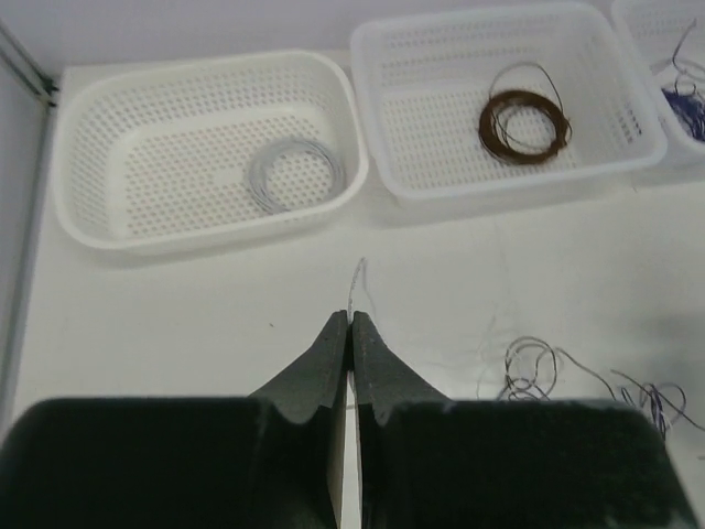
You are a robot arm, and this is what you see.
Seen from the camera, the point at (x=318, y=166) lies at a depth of 59.2 centimeters.
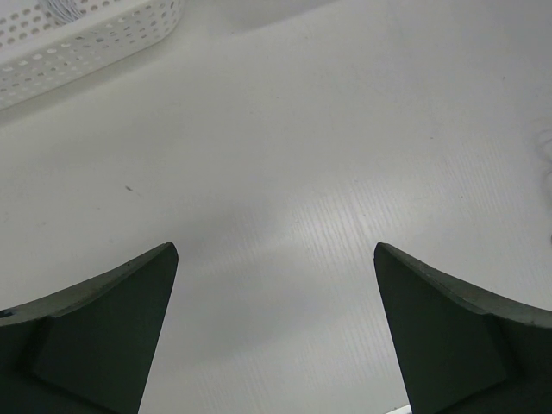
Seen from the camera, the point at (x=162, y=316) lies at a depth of 13.4 centimeters.
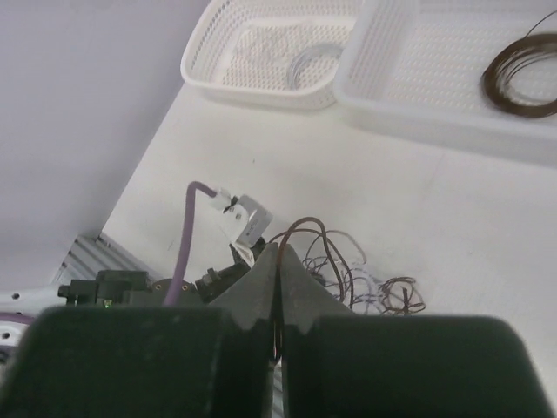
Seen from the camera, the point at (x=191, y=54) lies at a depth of 69.1 centimeters.
